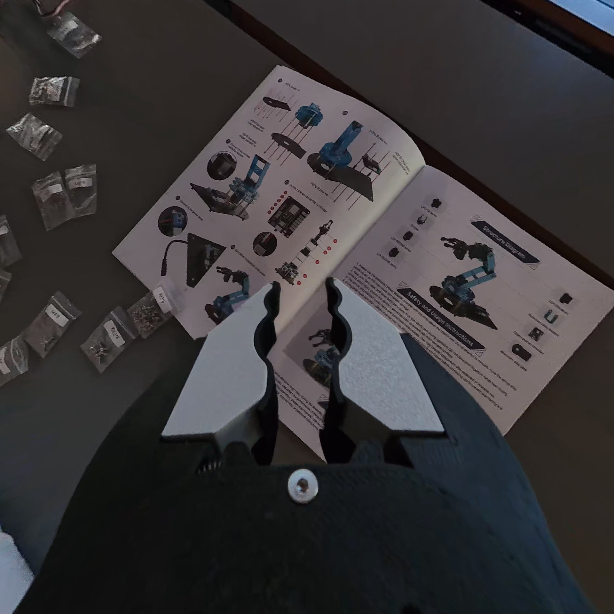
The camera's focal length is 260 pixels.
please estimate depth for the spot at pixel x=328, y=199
Roughly 250 millimetres.

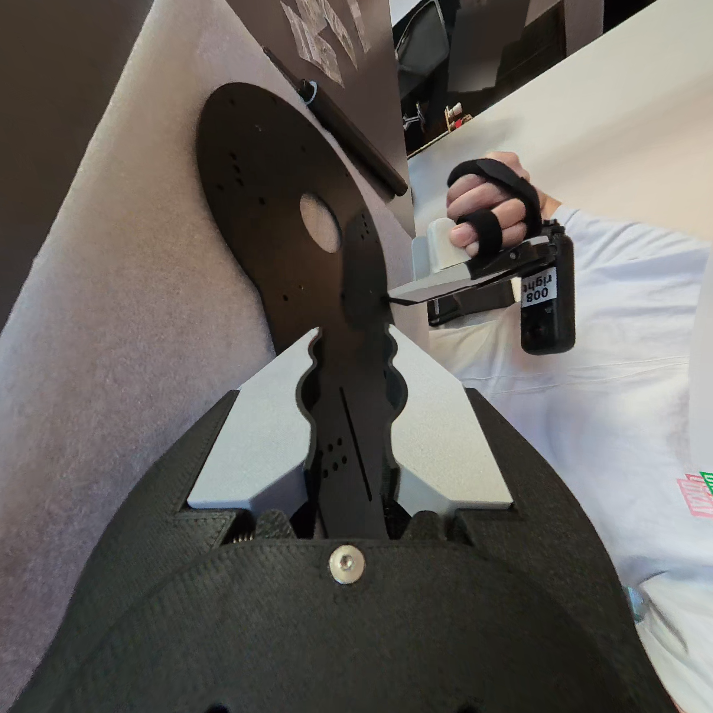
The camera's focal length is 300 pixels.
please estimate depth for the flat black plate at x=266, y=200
Roughly 159 millimetres.

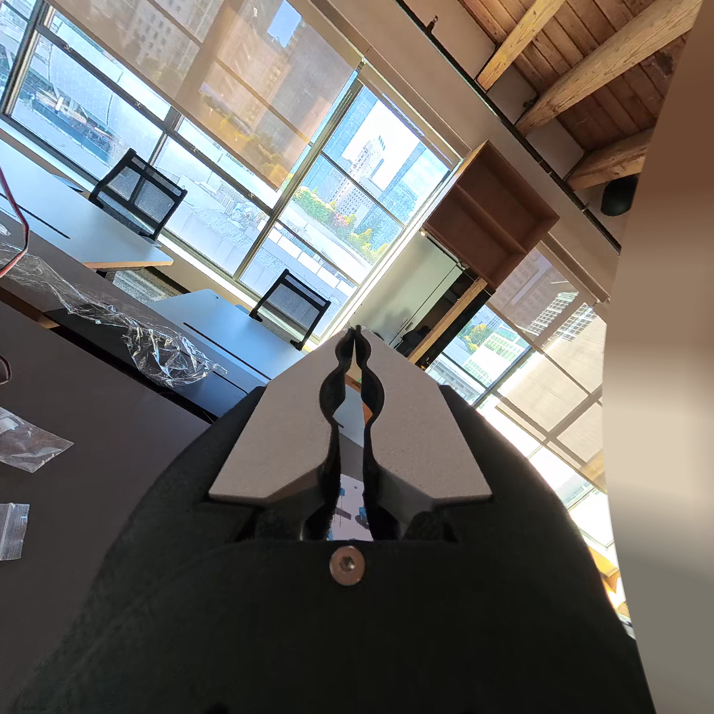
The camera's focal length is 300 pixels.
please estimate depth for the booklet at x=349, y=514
Roughly 407 millimetres.

